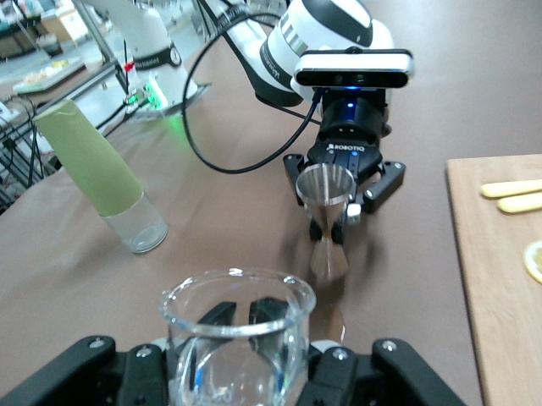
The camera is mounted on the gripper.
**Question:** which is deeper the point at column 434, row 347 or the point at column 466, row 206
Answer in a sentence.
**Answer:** The more distant is the point at column 466, row 206.

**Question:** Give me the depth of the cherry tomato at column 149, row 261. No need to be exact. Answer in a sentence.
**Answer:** The camera can't see the cherry tomato from here.

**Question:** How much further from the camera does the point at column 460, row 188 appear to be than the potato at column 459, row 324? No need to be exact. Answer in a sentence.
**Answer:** I can't spot any potato.

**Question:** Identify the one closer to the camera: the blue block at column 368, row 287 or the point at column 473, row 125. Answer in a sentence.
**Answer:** There isn't a blue block in this view.

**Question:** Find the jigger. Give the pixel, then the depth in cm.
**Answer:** column 328, row 204, 26 centimeters

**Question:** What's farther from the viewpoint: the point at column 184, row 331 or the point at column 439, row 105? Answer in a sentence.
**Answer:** The point at column 439, row 105, it's more distant.

